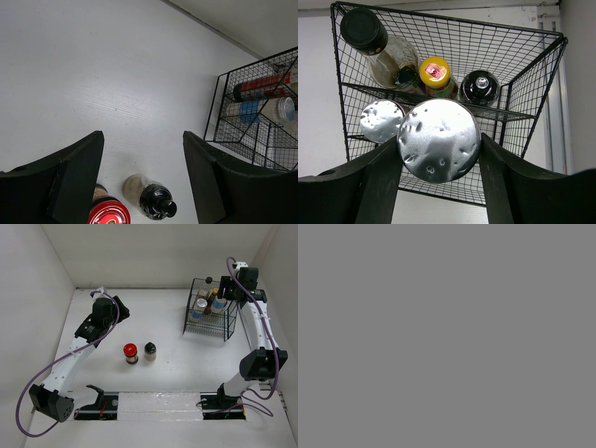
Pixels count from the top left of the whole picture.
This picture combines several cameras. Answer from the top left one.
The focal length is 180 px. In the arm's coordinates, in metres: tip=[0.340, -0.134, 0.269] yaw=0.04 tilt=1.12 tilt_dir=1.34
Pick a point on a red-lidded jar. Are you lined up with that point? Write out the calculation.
Red-lidded jar: pixel (108, 213)
Spot straight below the gripper: (86, 140)
Gap right in the image ~ 0.009 m
Gap up in the image ~ -0.100 m
Image right, in the arm's axes = (cos(yaw), sin(yaw)) = (cos(0.04), sin(0.04)) = (0.999, 0.040)
Image up, in the arm's axes = (-sin(yaw), cos(yaw)) = (-0.040, 0.999)
Move = gap right * image right + gap up * image up = 0.009 * (0.999, 0.040) + (-0.100) * (-0.040, 0.999) = (0.013, -0.100) m
Target = tip + move = (0.340, -0.134) + (0.013, -0.100) = (0.353, -0.234) m
Length of the move = sqrt(0.013**2 + (-0.100)**2) = 0.101 m
Lined up (within 0.02 m)? 0.101 >= 0.02, so no
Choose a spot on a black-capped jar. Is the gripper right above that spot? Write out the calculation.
Black-capped jar: pixel (151, 197)
Spot straight below the gripper: (86, 140)
Gap right in the image ~ 0.093 m
Gap up in the image ~ -0.099 m
Image right, in the arm's axes = (cos(yaw), sin(yaw)) = (cos(0.04), sin(0.04)) = (0.999, 0.040)
Image up, in the arm's axes = (-sin(yaw), cos(yaw)) = (-0.040, 0.999)
Move = gap right * image right + gap up * image up = 0.093 * (0.999, 0.040) + (-0.099) * (-0.040, 0.999) = (0.097, -0.095) m
Target = tip + move = (0.340, -0.134) + (0.097, -0.095) = (0.437, -0.229) m
Length of the move = sqrt(0.097**2 + (-0.095)**2) = 0.136 m
Lined up (within 0.02 m)? 0.136 >= 0.02, so no
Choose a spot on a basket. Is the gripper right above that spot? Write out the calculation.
Basket: pixel (223, 117)
Spot straight below the gripper: (86, 140)
Gap right in the image ~ 0.362 m
Gap up in the image ~ 0.066 m
Image right, in the arm's axes = (cos(yaw), sin(yaw)) = (cos(0.04), sin(0.04)) = (0.999, 0.040)
Image up, in the arm's axes = (-sin(yaw), cos(yaw)) = (-0.040, 0.999)
Move = gap right * image right + gap up * image up = 0.362 * (0.999, 0.040) + 0.066 * (-0.040, 0.999) = (0.359, 0.080) m
Target = tip + move = (0.340, -0.134) + (0.359, 0.080) = (0.699, -0.054) m
Length of the move = sqrt(0.359**2 + 0.080**2) = 0.368 m
Lined up (within 0.02 m)? 0.368 >= 0.02, so no
